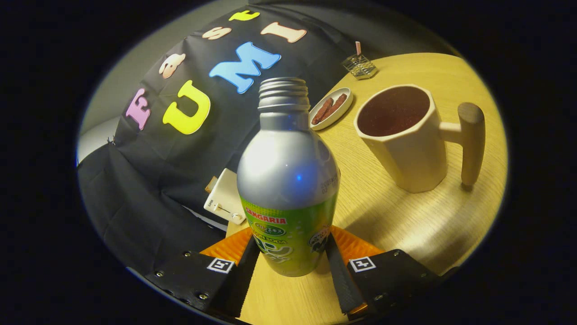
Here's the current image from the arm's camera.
1. what depth is the cup at (401, 140) at
Reply in plain English.
8.2 cm or so.
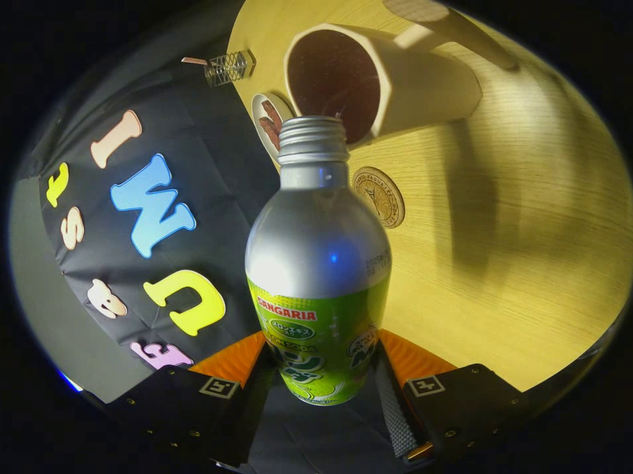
2. what depth is the small white dish at (268, 122) at
Reply in plain English.
41.8 cm or so.
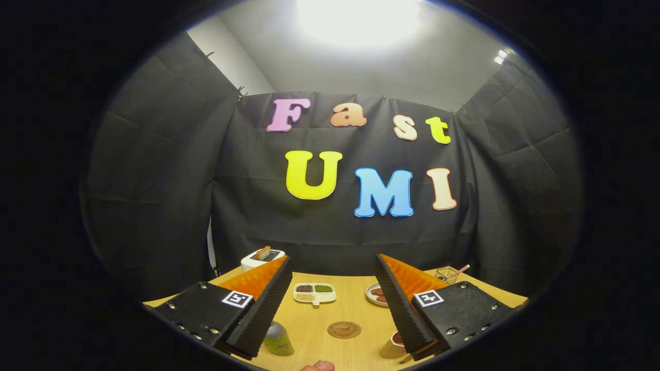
3. what depth is the wooden table at (350, 309) at
Reply in plain English.
42.4 cm or so.
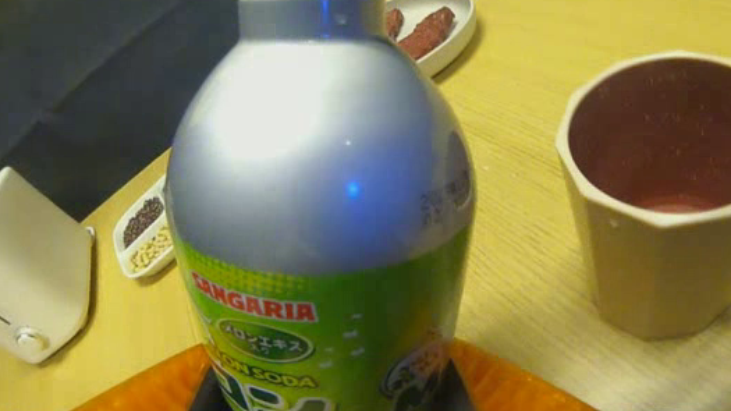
4. what depth is the small toaster at (14, 265) at
Reply in plain English.
30.8 cm or so.
